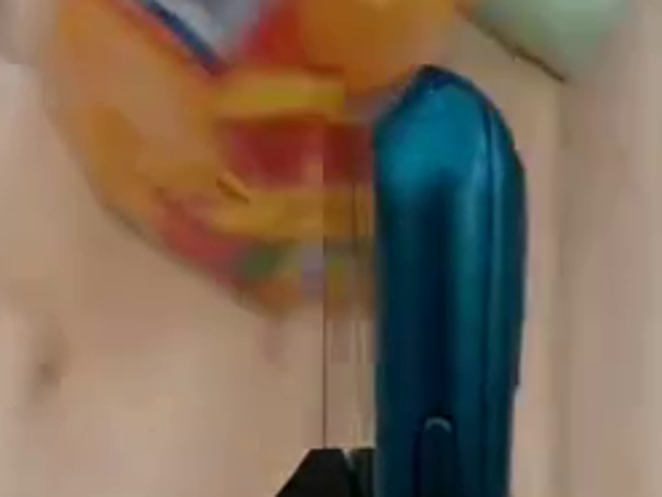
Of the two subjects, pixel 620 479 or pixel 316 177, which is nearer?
pixel 316 177

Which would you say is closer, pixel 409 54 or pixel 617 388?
pixel 409 54

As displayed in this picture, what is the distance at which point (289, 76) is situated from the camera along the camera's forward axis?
8.48 inches

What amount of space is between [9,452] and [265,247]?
9.8cm

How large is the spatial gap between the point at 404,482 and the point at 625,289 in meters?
0.31

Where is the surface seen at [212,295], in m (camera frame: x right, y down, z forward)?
(-0.040, 0.016, 0.292)

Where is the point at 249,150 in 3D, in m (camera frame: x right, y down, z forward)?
(-0.022, -0.026, 0.237)

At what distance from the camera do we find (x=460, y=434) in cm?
6.1

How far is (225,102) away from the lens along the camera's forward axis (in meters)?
0.23

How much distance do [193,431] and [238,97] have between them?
0.348 ft

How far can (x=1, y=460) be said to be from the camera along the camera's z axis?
245 mm

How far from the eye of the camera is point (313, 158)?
0.24 meters

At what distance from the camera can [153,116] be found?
247mm

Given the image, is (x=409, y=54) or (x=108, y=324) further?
(x=108, y=324)

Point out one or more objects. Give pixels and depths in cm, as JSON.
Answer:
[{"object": "orange spray bottle", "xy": [225, 65], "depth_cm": 22.1}, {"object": "teal tablet", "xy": [441, 332], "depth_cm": 6.0}]

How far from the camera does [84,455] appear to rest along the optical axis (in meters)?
0.25

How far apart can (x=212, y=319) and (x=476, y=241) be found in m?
0.23

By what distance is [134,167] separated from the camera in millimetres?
266
